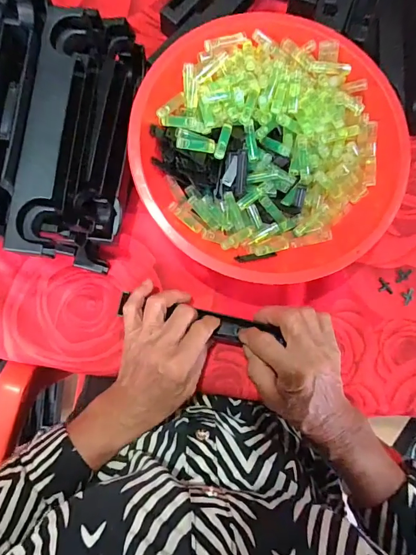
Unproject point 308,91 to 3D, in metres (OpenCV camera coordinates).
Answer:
(0.096, -0.178, 0.366)

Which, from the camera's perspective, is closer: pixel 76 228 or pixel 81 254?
pixel 76 228

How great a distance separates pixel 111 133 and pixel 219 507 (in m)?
0.31

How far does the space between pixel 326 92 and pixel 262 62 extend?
0.220 ft

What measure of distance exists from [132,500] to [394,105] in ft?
1.26

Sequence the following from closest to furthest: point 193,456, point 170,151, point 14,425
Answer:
point 193,456, point 170,151, point 14,425

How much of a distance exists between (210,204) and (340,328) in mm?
189

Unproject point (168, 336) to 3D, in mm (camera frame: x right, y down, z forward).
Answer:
(-34, 51, 333)

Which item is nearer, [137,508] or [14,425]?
[137,508]

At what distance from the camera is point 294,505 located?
0.26 metres

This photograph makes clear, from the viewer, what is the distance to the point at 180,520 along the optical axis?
8.93 inches

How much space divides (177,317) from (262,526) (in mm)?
168

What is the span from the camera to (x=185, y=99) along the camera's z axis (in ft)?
1.21

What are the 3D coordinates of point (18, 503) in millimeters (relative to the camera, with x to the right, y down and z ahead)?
(-150, 179, 307)

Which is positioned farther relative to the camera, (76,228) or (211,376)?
(211,376)

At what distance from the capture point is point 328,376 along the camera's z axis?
33.2 cm

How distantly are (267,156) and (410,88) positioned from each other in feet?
0.65

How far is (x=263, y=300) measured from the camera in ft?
1.30

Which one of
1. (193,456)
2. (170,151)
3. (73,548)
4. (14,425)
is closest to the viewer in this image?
(73,548)

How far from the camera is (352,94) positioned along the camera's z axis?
0.37 metres

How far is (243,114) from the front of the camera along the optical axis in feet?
1.21

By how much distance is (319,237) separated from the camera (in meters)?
0.38

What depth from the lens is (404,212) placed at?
1.388 feet
